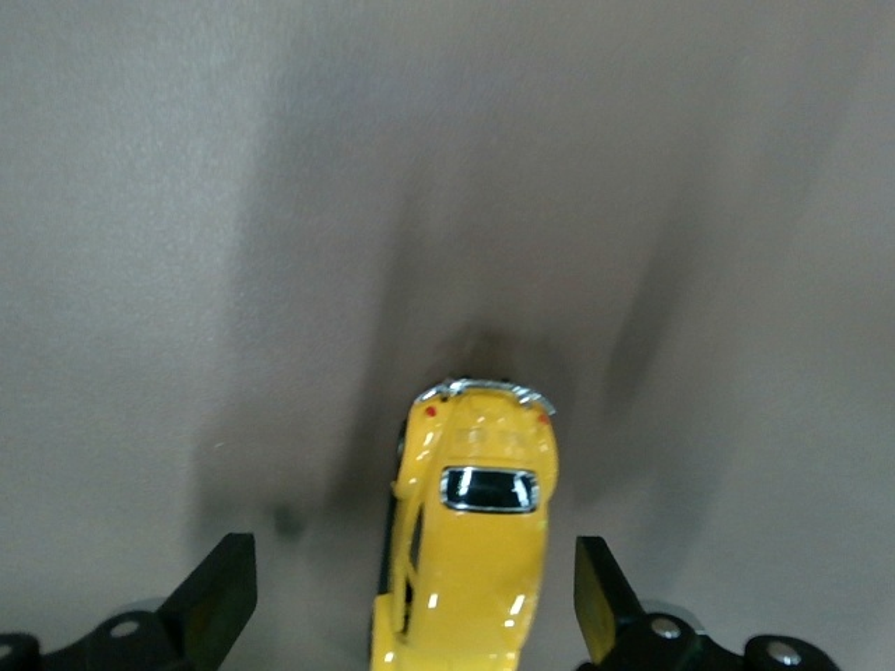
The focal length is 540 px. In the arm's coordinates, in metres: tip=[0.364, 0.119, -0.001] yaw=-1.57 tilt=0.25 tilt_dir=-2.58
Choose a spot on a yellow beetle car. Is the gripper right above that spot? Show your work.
Yellow beetle car: at (473, 485)
Where the gripper would land: (417, 546)
Offset right in the picture ~ 0.013 m
Offset up in the picture ~ 0.034 m
Picture right, in the arm's axes = (cos(yaw), sin(yaw)) = (cos(-1.57), sin(-1.57)) = (0.001, -1.000)
Picture up, in the arm's axes = (-sin(yaw), cos(yaw)) = (1.000, 0.001)
Move = offset right * picture right + offset up * picture up = 0.013 * (0.001, -1.000) + 0.034 * (1.000, 0.001) = (0.034, -0.013) m
Target = tip + move = (0.364, 0.119) + (0.034, -0.013) = (0.398, 0.106) m
Distance to move = sqrt(0.034**2 + (-0.013)**2) = 0.036 m
Lined up (within 0.02 m)? 0.036 >= 0.02, so no
